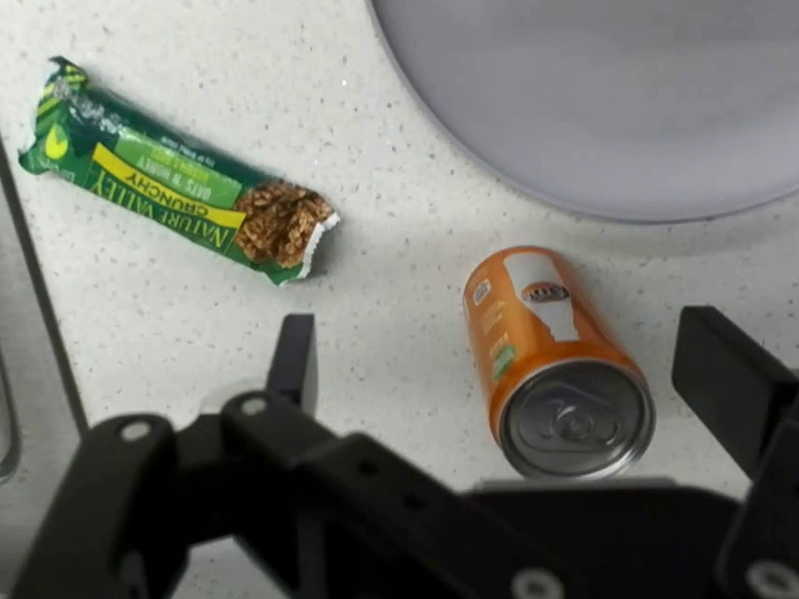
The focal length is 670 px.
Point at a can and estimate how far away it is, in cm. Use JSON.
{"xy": [570, 403], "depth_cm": 23.0}
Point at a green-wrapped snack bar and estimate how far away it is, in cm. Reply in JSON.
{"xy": [228, 206], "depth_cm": 28.4}
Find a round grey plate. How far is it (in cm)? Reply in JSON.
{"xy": [663, 75], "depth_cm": 28.0}
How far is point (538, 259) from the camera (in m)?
0.297
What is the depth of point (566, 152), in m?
0.292
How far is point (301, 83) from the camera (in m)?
0.288
